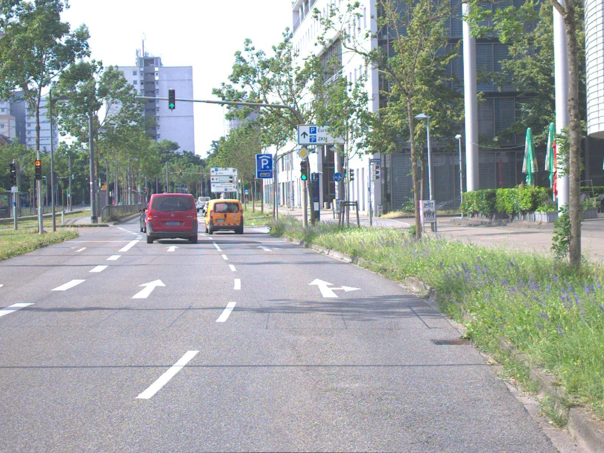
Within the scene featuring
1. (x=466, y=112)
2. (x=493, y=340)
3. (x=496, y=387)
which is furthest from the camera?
(x=466, y=112)

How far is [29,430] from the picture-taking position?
27.1ft

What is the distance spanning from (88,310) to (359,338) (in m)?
4.59

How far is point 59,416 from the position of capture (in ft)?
28.4

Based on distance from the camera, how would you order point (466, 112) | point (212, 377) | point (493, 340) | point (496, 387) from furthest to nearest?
point (466, 112) → point (493, 340) → point (212, 377) → point (496, 387)

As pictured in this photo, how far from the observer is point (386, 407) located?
9156 mm

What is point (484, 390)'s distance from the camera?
10.1 meters

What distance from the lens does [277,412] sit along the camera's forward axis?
29.0 ft

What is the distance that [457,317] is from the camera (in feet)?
52.0

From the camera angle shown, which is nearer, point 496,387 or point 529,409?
point 529,409

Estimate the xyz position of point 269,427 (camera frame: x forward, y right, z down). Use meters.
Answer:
(8.28, -0.21, 1.28)

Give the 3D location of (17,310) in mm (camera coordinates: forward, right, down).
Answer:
(16837, -3706, 1090)

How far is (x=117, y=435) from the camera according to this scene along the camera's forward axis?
8.04 metres

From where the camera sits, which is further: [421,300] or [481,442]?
[421,300]

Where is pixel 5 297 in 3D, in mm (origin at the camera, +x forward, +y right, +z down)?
(18843, -4334, 1034)

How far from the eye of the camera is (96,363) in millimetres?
11523

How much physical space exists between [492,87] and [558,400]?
2650 inches

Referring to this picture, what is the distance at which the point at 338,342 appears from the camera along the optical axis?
1321 centimetres

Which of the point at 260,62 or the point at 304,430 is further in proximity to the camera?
the point at 260,62

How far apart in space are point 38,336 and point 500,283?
5854mm

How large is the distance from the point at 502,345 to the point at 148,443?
574cm

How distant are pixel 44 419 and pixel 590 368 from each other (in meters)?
3.63

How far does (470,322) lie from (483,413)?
637cm
